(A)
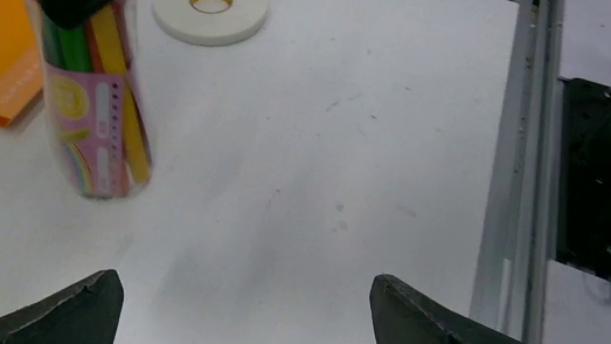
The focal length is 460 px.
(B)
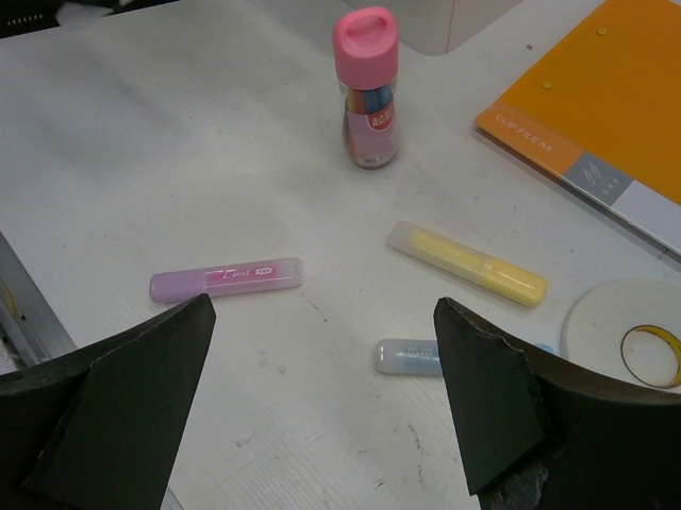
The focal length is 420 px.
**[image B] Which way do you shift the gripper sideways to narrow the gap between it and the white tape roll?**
Right

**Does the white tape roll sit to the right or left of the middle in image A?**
Left

